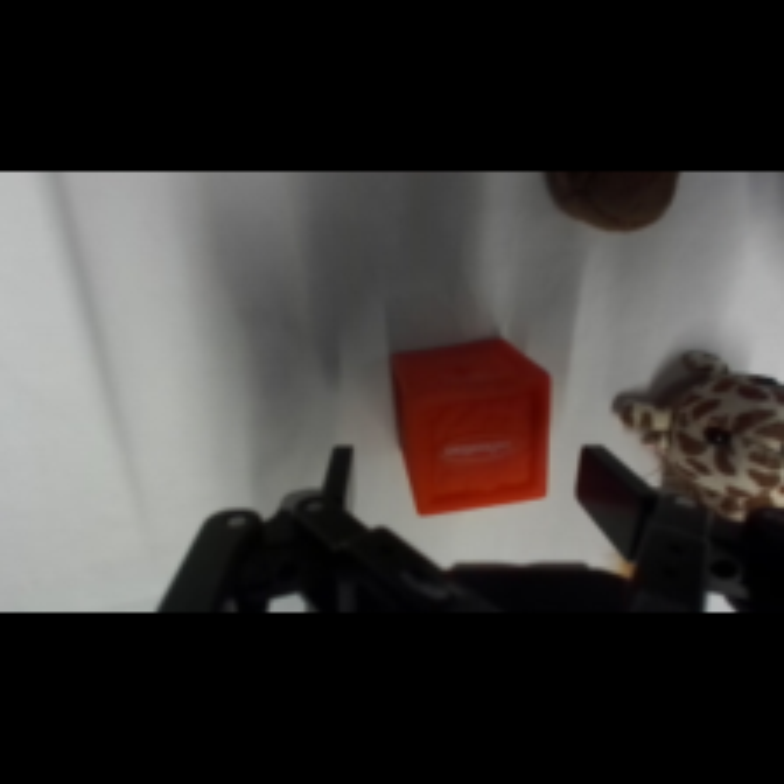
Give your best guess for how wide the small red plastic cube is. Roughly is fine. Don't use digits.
six centimetres
